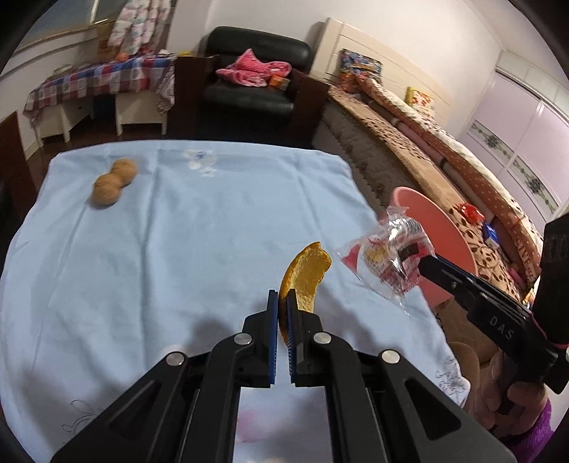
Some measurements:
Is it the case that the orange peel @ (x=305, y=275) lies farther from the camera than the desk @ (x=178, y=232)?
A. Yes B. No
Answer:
B.
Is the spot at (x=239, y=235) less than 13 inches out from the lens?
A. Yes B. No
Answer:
A.
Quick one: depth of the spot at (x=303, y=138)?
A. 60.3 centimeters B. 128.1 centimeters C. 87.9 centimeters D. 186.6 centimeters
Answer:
B.
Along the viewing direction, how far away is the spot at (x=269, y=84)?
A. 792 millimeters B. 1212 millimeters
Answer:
B.
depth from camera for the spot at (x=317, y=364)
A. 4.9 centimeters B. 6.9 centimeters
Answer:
B.
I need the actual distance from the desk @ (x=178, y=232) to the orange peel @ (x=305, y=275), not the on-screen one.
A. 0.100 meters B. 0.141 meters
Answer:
B.
